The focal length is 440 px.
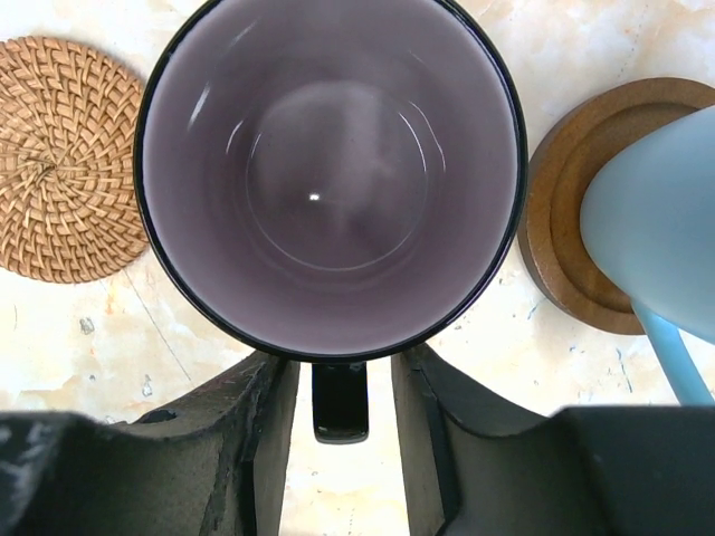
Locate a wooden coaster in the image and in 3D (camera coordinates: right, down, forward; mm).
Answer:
[564, 223], at (89, -20, 186)

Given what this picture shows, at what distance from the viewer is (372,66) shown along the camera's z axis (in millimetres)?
122

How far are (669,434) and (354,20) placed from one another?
0.356ft

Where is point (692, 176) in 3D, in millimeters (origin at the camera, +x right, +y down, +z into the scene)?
(91, -26, 118)

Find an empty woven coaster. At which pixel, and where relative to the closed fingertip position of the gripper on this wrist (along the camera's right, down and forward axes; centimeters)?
(62, 156), offset (-11.6, -6.7, 2.7)

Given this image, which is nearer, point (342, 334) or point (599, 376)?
point (342, 334)

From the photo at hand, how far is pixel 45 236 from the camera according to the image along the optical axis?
0.596 ft

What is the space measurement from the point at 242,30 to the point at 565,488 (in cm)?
10.8

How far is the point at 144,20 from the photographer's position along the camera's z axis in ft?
0.568

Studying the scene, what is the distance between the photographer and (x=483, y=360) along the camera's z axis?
0.673ft

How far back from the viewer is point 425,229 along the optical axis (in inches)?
5.20

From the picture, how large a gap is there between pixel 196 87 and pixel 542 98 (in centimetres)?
14.7

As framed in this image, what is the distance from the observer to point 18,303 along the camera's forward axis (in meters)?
0.192

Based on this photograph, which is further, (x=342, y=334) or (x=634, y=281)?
(x=634, y=281)

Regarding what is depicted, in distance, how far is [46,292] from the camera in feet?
0.628

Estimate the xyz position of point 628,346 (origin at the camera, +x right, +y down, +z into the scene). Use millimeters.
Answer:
(129, 36, 207)

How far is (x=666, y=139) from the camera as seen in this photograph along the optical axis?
0.455ft

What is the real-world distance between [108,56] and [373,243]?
13.6 centimetres

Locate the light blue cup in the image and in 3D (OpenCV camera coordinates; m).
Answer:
(659, 223), at (0.090, -0.014, 0.129)

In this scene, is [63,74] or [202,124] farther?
[63,74]
